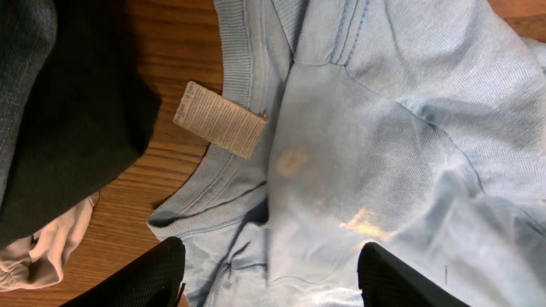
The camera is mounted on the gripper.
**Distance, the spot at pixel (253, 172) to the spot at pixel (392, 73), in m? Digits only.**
0.097

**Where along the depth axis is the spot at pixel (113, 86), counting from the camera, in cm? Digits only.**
12.7

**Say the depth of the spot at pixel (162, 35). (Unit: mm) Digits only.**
139

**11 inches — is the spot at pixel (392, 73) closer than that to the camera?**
Yep

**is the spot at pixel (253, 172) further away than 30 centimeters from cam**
Nope

